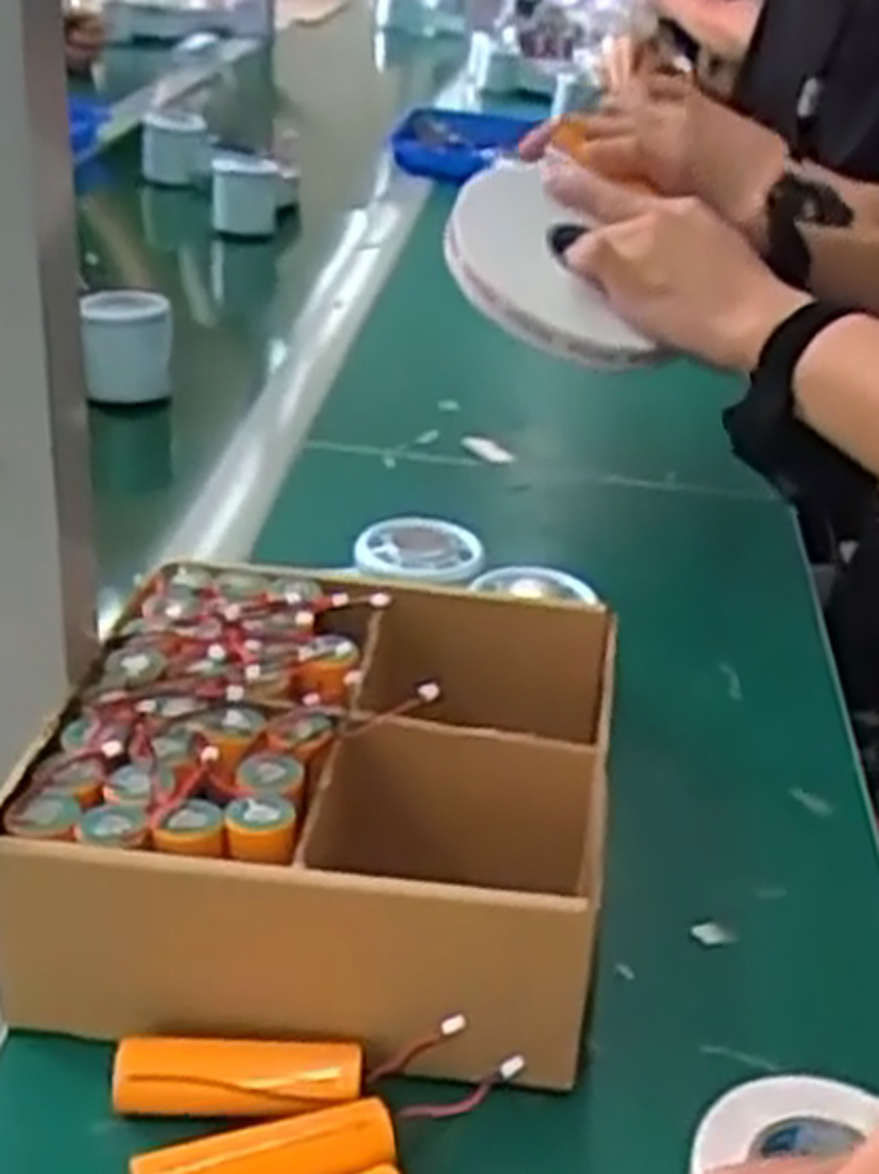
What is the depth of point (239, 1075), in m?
0.43
